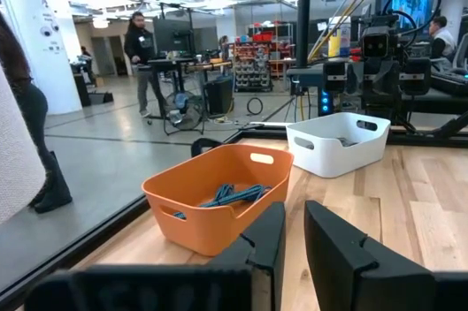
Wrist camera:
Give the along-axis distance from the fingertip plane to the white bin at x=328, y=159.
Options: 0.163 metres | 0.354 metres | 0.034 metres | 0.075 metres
0.354 metres
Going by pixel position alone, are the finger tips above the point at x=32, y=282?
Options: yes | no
yes
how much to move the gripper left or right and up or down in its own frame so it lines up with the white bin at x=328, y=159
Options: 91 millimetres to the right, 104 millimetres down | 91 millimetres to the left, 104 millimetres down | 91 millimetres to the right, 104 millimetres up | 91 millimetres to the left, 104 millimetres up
91 millimetres to the right, 104 millimetres down
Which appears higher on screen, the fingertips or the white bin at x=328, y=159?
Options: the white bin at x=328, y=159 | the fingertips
the white bin at x=328, y=159
